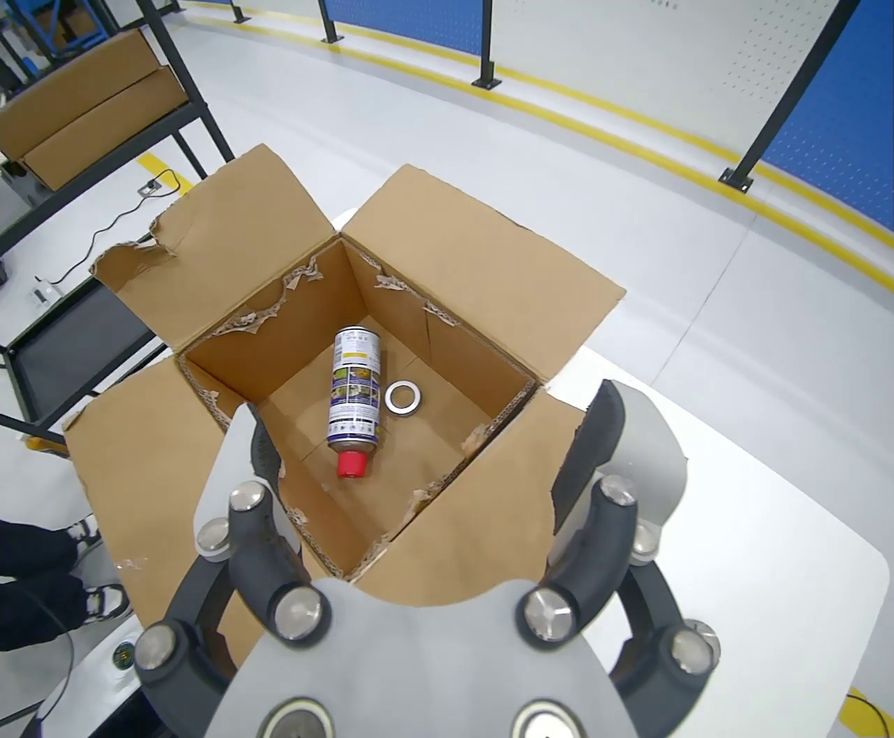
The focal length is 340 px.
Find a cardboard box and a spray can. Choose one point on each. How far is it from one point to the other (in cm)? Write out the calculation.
Cardboard box: pixel (455, 343), depth: about 38.4 cm
Spray can: pixel (354, 385), depth: about 42.0 cm
Offset across the image: about 13.3 cm
Depth offset = 42.0 - 38.4 = 3.6 cm
Distance = sqrt(offset across the image^2 + depth offset^2) = sqrt(13.3^2 + 3.6^2) = 13.8 cm
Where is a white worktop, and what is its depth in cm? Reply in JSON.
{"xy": [733, 531], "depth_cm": 37.2}
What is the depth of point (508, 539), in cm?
23.8
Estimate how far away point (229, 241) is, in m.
0.36
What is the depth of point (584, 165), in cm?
156.7
